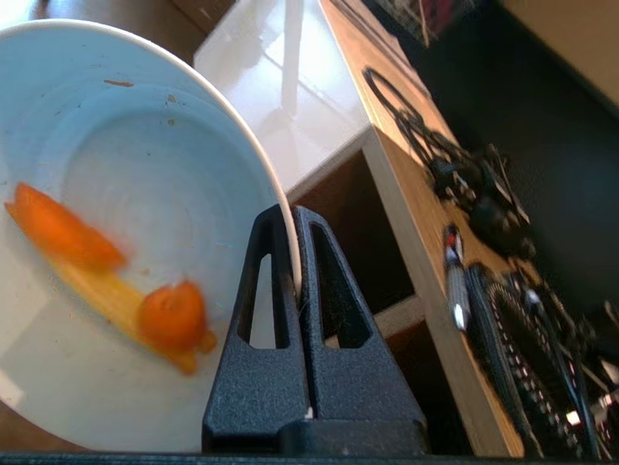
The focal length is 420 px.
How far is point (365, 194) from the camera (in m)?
0.400
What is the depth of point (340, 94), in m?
0.427
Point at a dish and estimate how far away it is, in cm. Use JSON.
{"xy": [88, 161], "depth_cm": 15.5}
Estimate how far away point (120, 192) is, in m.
0.160
